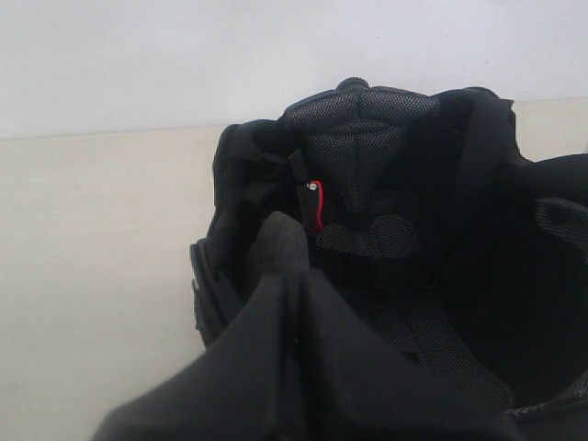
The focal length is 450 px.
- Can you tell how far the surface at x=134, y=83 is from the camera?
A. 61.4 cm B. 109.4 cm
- A
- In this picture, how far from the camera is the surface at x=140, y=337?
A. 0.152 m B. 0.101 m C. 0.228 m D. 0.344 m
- D
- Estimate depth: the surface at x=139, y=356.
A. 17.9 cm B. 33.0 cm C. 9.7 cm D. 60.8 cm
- B
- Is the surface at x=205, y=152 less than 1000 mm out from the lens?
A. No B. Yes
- B
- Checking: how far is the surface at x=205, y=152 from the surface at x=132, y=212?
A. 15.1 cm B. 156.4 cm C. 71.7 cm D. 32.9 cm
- A
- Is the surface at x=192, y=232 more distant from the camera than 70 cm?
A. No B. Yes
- A
